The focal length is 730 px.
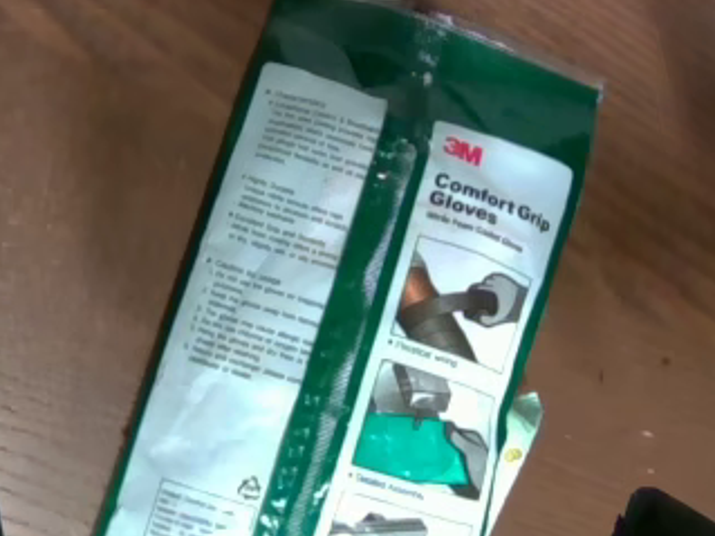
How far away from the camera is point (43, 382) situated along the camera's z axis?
25.3 centimetres

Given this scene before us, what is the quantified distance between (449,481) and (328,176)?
4.68 inches

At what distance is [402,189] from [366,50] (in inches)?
2.32

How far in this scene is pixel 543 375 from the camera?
1.087 ft

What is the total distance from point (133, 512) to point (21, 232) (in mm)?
107

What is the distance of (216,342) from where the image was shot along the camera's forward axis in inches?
10.17

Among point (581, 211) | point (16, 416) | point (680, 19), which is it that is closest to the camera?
point (16, 416)

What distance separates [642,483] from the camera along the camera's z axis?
1.150 ft

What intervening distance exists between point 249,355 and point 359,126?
0.095 metres

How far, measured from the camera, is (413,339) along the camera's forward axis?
26.4 cm

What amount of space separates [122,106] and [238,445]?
13.1 cm

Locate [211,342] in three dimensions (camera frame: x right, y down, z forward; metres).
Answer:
(-0.053, 0.027, 0.258)

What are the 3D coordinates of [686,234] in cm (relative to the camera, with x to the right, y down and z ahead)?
(15.9, -1.6, 36.5)

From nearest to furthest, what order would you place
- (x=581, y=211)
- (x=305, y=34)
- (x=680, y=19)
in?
(x=305, y=34) → (x=581, y=211) → (x=680, y=19)

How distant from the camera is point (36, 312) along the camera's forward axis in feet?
0.830

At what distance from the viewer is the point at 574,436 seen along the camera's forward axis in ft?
1.106

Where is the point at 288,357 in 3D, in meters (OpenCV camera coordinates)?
(-0.025, 0.032, 0.259)

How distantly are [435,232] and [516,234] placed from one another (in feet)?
0.110

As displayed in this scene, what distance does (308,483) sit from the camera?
0.253 metres

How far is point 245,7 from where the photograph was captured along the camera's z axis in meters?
0.285

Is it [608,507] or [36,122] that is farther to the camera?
[608,507]

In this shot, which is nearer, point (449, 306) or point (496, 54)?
point (449, 306)

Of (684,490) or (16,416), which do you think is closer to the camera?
(16,416)
